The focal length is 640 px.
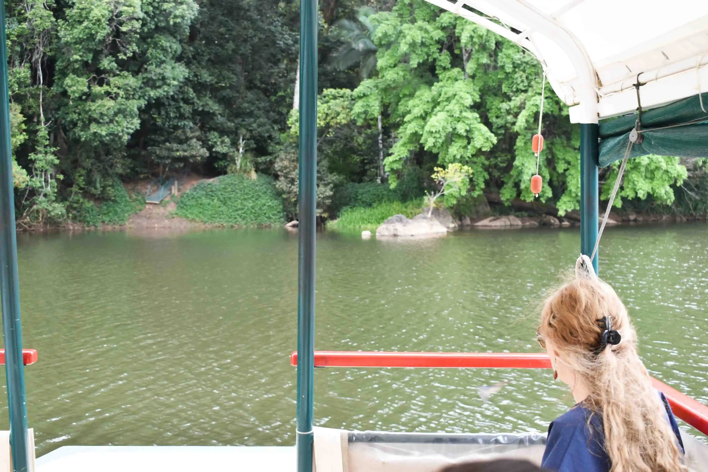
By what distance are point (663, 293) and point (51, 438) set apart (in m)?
7.43

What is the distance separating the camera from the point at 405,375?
578 centimetres

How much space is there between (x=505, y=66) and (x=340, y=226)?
237 inches

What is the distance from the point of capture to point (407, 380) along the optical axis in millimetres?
5637

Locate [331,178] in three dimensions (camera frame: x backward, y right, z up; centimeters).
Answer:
(-1833, -64, 167)

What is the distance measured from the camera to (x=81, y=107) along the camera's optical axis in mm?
16812

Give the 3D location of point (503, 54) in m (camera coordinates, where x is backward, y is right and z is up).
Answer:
(-15.91, 3.73, 4.55)

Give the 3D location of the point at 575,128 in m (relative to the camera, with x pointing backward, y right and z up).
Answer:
(-16.70, 5.83, 2.83)

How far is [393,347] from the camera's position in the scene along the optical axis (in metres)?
6.46

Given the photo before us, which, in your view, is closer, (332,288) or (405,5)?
(332,288)

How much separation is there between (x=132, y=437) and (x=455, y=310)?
14.8ft

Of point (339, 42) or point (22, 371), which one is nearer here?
point (22, 371)

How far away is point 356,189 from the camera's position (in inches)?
747

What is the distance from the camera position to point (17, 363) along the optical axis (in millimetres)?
1986

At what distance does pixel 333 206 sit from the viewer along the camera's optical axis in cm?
1875

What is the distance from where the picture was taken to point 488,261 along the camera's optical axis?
11.1m

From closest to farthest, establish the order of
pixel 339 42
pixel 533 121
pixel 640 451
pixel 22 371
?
pixel 640 451 < pixel 22 371 < pixel 533 121 < pixel 339 42

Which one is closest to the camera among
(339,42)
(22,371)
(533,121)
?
(22,371)

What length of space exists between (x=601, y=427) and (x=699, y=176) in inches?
747

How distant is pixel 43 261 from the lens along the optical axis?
11.4 m

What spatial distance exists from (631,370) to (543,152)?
53.4ft

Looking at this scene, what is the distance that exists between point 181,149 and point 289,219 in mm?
3746

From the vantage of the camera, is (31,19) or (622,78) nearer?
(622,78)
